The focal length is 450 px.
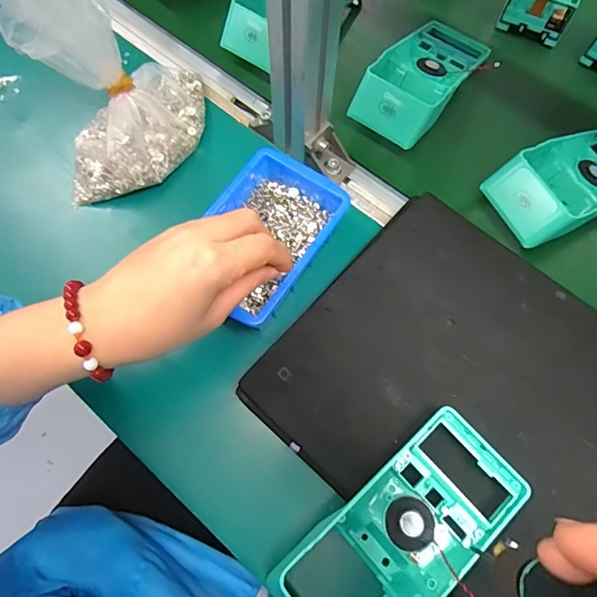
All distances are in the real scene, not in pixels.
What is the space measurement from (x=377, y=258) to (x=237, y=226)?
150 mm

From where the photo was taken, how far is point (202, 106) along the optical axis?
46.8 centimetres

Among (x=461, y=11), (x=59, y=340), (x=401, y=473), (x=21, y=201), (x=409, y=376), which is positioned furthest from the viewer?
(x=461, y=11)

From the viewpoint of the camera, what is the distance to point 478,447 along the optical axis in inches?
12.89

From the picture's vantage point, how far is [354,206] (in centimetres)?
44.6

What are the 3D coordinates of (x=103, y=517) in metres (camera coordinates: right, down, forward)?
(-0.181, 0.202, 0.418)

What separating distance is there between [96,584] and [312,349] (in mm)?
251

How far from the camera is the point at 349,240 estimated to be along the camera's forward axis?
0.435 metres

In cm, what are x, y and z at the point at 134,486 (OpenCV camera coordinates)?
(-20.1, 23.0, 55.3)

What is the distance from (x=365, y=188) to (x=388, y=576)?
1.110 ft

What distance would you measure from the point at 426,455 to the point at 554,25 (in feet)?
1.667

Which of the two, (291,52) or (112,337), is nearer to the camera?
(112,337)

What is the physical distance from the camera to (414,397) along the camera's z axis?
1.166 ft

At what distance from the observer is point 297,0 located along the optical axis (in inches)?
11.54

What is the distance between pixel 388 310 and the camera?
1.236 ft

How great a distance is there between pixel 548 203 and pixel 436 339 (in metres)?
0.162

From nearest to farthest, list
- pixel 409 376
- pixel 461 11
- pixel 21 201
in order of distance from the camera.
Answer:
1. pixel 409 376
2. pixel 21 201
3. pixel 461 11

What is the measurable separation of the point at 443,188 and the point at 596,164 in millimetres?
147

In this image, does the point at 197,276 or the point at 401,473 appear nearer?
the point at 197,276

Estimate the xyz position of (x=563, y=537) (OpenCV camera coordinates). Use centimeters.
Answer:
(8.2, 7.4, 14.1)

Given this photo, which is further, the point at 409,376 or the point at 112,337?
the point at 409,376

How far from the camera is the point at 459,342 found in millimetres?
373

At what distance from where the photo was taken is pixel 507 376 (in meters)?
0.366
